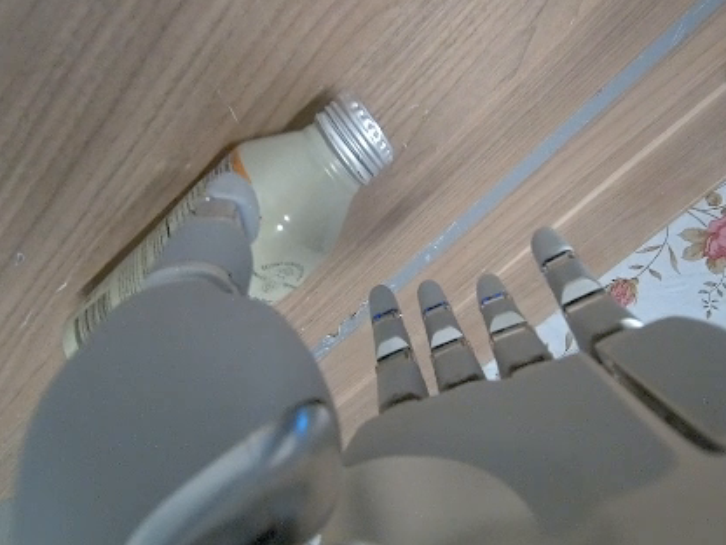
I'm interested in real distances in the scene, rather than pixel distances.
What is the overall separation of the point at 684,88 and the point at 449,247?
0.735 feet

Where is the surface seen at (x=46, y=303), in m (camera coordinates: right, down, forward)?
(-0.176, 0.016, 0.224)

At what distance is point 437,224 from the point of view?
0.303 m

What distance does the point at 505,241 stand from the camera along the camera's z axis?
0.355m

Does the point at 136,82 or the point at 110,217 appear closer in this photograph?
the point at 136,82

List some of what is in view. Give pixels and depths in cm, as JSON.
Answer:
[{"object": "metal cap", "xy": [351, 137], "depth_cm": 17.4}, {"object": "bottle", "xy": [271, 217], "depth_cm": 17.3}]

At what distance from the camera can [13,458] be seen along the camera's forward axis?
297 millimetres

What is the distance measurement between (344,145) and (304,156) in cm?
1.8

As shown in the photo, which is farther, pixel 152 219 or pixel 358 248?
pixel 358 248

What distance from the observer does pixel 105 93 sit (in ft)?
0.562

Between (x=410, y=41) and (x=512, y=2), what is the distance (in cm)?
6.1

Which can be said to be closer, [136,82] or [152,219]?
[136,82]

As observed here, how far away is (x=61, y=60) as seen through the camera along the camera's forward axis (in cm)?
15.9

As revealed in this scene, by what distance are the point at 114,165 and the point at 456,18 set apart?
184 millimetres

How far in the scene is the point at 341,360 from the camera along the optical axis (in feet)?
1.246

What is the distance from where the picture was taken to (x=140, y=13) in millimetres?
158

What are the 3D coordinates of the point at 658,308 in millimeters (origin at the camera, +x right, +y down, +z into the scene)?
(351, 39, 445)

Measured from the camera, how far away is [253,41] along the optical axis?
178 millimetres
